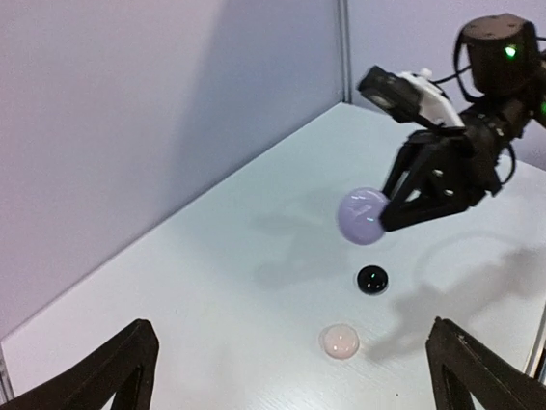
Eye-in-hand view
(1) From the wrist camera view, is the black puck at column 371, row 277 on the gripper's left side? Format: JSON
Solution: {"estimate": false}
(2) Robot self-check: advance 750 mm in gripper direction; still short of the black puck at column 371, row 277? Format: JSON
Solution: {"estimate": false}
